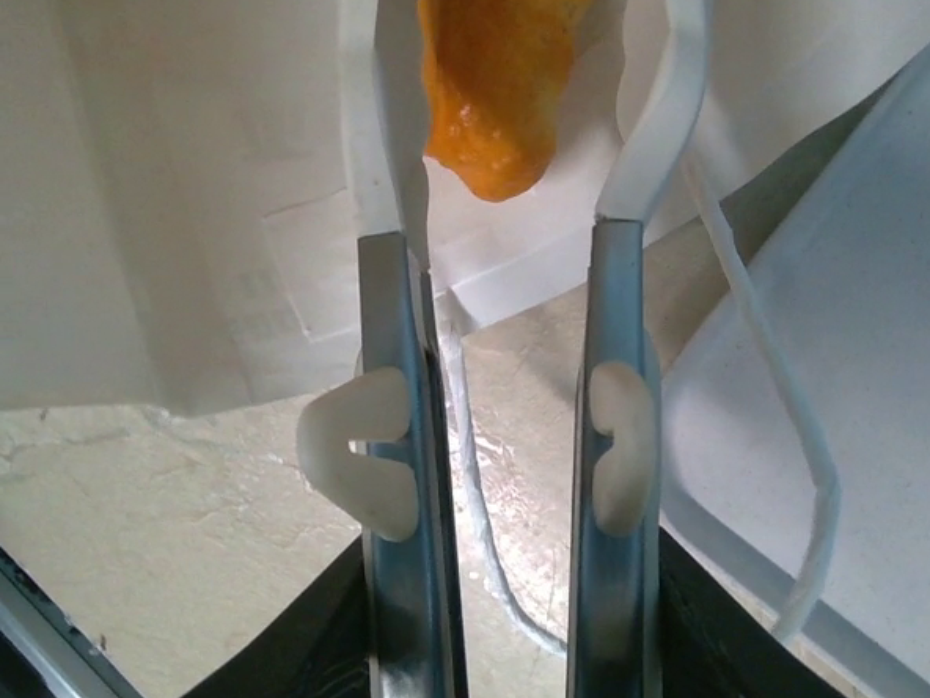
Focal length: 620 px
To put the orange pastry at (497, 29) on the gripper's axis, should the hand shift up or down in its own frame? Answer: up
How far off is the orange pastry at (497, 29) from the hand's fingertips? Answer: 10.7 cm
